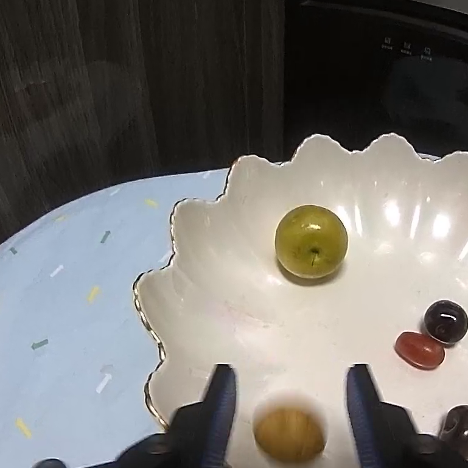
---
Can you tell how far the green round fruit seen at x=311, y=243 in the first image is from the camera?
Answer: 9.2 inches
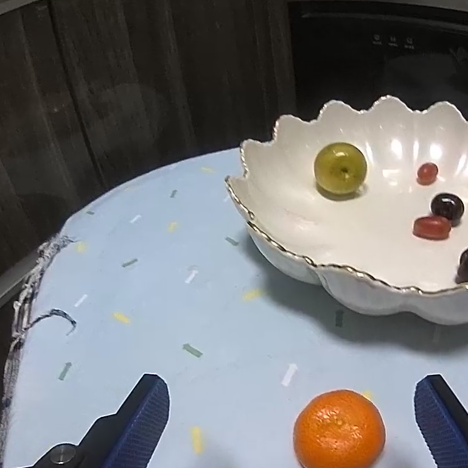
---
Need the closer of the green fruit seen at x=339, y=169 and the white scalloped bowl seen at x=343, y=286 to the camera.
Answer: the white scalloped bowl
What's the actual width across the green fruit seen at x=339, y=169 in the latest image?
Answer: 1.9 inches
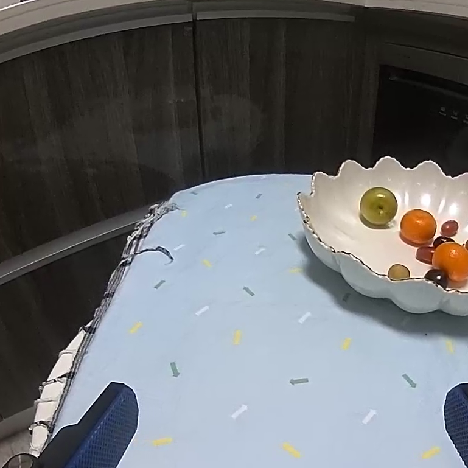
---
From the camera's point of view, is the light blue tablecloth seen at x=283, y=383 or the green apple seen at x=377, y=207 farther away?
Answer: the green apple
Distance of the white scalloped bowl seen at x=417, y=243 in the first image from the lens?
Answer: 10.9 inches
